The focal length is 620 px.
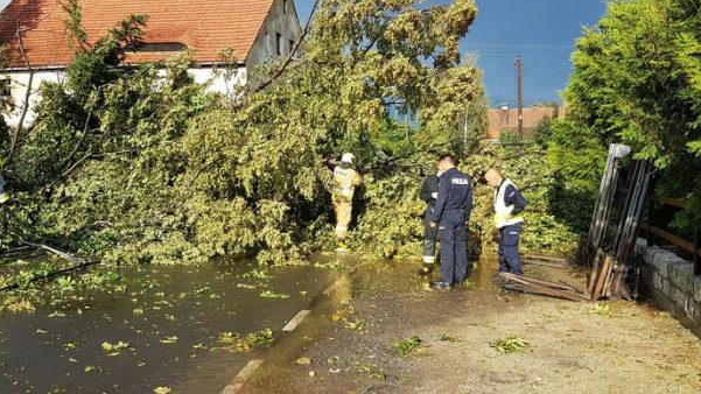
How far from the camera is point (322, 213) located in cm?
1217

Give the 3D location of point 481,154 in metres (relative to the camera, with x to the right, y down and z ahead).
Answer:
(2.76, -0.90, 13.22)

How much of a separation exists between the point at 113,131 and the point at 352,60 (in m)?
4.99

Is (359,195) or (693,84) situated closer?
(693,84)

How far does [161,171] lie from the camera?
430 inches

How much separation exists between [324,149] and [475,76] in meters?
3.93

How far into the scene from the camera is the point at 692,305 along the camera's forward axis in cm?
599

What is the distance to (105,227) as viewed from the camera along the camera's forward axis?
10667 mm

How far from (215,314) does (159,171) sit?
486 centimetres

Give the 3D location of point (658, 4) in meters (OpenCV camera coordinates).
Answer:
(3.33, -2.09, 6.84)

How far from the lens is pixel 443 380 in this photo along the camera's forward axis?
4789 millimetres

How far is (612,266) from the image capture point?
24.4ft

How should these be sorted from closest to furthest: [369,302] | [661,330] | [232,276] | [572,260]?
[661,330] → [369,302] → [232,276] → [572,260]

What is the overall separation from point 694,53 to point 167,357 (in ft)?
16.6

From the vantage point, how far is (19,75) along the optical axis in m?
22.6

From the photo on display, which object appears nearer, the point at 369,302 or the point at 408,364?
the point at 408,364

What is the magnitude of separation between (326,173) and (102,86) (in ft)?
17.2

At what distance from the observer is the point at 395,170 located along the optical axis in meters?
13.2

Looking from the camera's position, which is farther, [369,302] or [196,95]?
[196,95]

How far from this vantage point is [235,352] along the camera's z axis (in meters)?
5.49

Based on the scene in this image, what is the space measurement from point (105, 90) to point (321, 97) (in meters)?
4.33

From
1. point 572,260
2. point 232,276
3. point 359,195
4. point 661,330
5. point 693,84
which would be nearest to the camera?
point 693,84

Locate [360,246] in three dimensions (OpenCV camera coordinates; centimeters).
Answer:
(18, 88, 1104)
